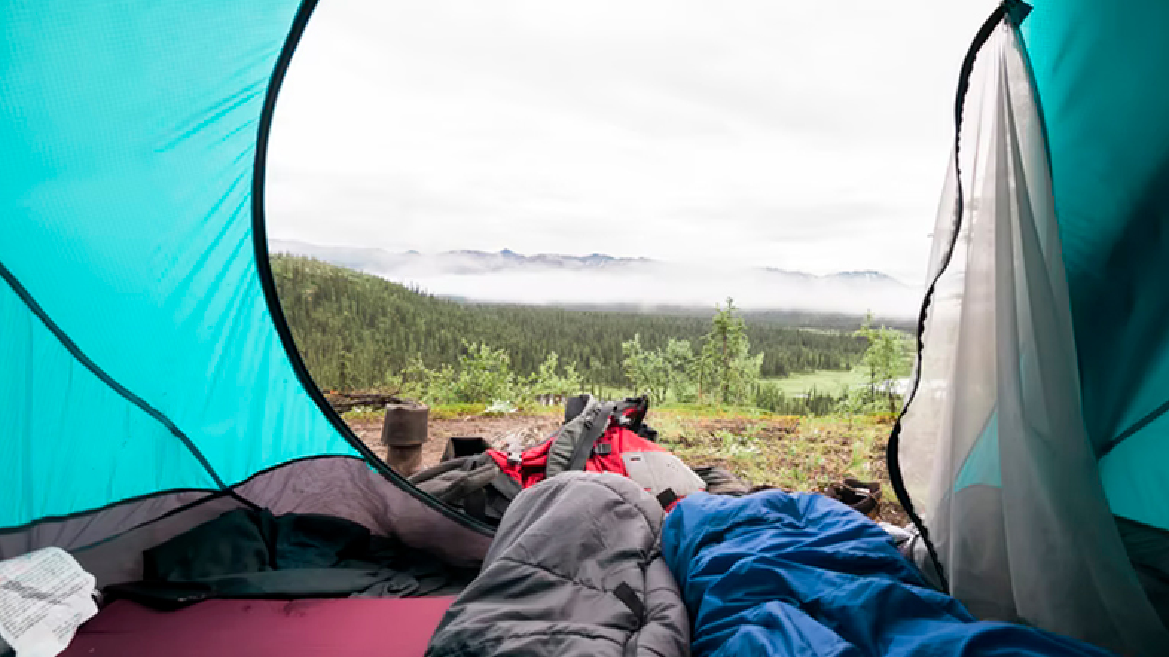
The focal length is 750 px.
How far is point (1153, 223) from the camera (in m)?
1.042
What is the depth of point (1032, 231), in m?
1.021
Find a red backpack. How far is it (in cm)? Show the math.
Pixel: (556, 455)
Opposite edges: (411, 479), (678, 458)
Apparent span = sqrt((678 - 411)^2 + (479 - 458)^2) = 268 px
Physical span ≈ 62.0 cm
Distance from the camera = focal length * physical span / apparent span = 750 * 62.0 / 268 = 173.5 cm
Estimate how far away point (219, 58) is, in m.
1.340
